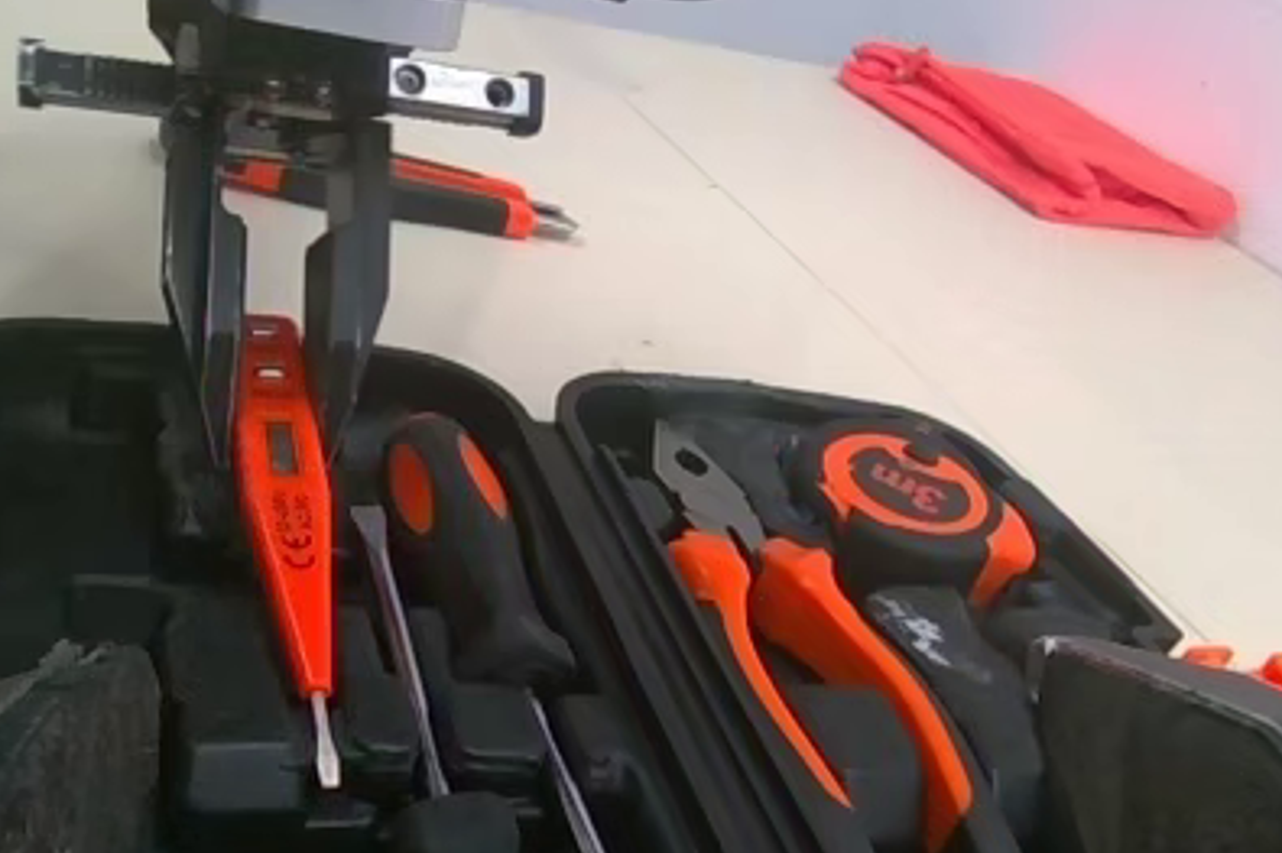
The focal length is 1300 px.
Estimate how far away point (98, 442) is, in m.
0.296
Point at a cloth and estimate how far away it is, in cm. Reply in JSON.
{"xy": [1027, 141], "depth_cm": 74.8}
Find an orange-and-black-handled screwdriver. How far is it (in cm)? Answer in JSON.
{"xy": [907, 501], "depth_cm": 33.8}
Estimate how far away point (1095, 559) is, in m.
0.341
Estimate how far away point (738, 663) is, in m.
0.271
